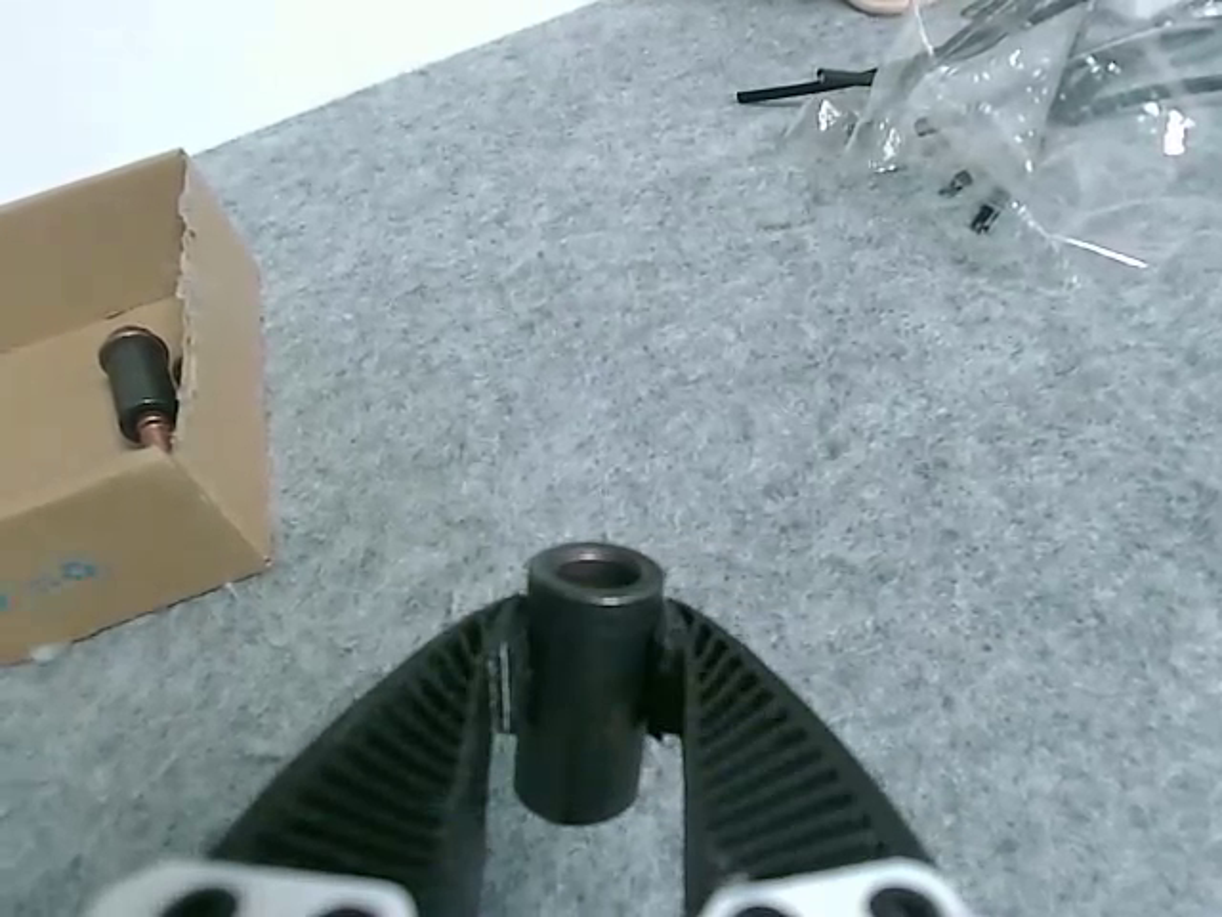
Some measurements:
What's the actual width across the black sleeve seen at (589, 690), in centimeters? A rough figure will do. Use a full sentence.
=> Edge to edge, the black sleeve seen at (589, 690) spans 2 cm.
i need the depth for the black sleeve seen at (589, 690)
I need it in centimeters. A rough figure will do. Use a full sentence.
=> The black sleeve seen at (589, 690) appears at a camera distance of 12 cm.
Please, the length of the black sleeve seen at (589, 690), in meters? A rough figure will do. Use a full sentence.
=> Judging from the image, the black sleeve seen at (589, 690) is about 0.04 m long.
